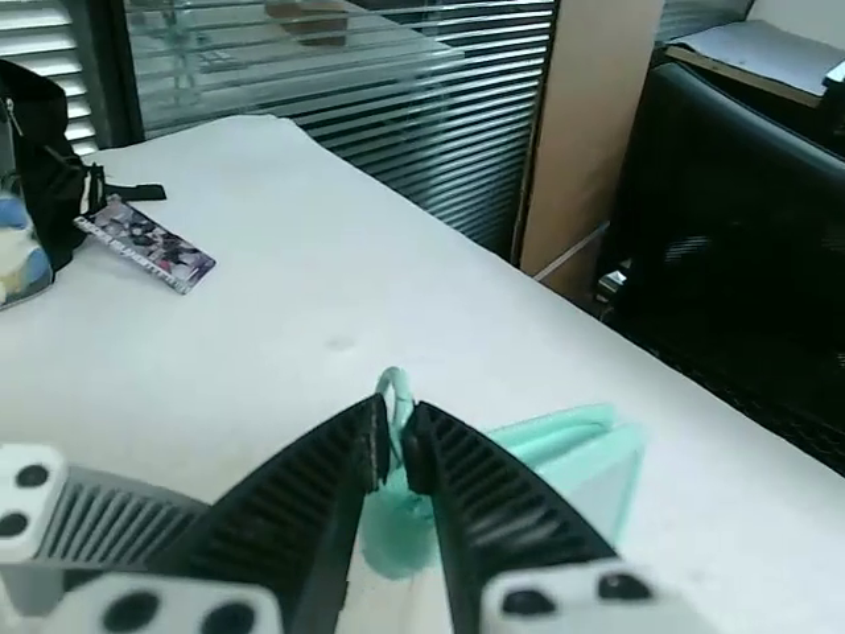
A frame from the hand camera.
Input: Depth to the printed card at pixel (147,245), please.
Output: Around 20.4 inches
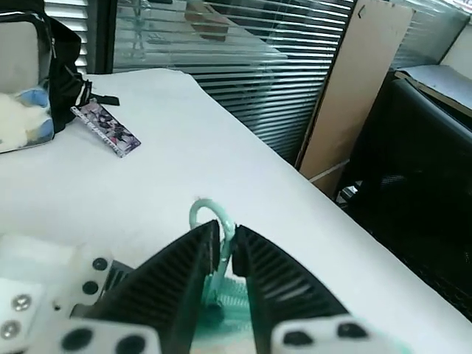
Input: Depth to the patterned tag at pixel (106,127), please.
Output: Around 20.8 inches
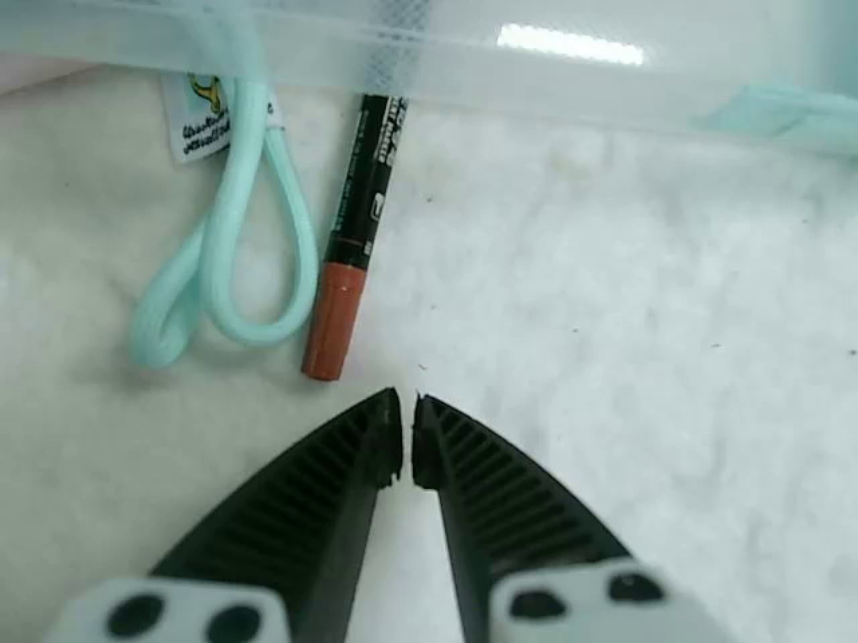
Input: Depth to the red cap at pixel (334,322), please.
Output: Around 5.9 inches
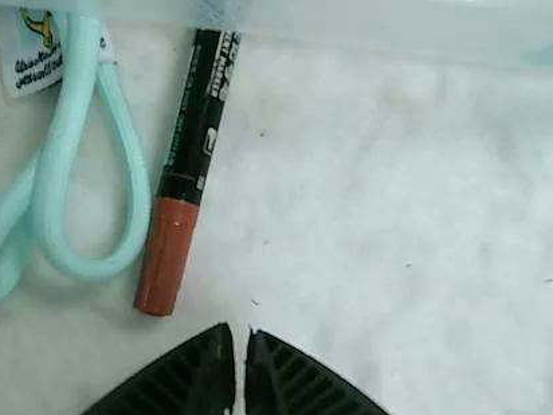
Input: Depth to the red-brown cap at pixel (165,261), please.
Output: Around 5.9 inches
